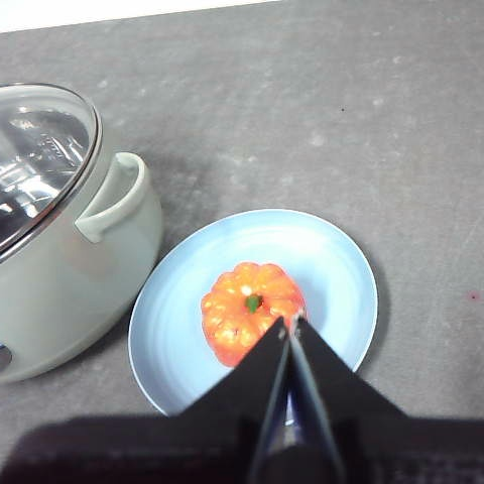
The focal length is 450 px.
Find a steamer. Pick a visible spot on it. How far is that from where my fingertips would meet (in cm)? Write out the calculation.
Where the fingertips would meet: at (290, 328), depth ≈ 13.4 cm
Steamer: at (50, 282), depth ≈ 31.5 cm
Ahead = object depth − fingertip depth = 31.5 − 13.4 = 18.1 cm
Right of the fingertips ≈ -16.5 cm
Down from the fingertips ≈ 0.3 cm
Distance = √(ahead² + right² + down²) = √(18.1² + (-16.5)² + 0.3²) = 24.5 cm
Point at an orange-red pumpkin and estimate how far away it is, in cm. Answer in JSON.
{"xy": [253, 311], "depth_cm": 31.6}
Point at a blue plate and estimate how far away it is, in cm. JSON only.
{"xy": [339, 263], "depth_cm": 38.7}
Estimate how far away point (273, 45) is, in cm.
64.2
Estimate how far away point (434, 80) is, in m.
0.522
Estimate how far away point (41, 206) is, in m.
0.468
